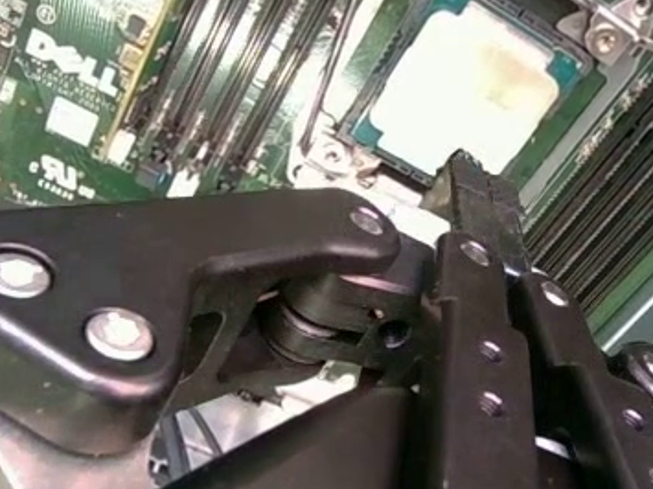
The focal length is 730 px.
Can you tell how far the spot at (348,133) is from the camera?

About 22 centimeters

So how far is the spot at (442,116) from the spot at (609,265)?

About 8 centimeters

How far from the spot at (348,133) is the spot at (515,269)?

About 10 centimeters

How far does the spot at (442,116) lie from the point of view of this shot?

About 20 centimeters

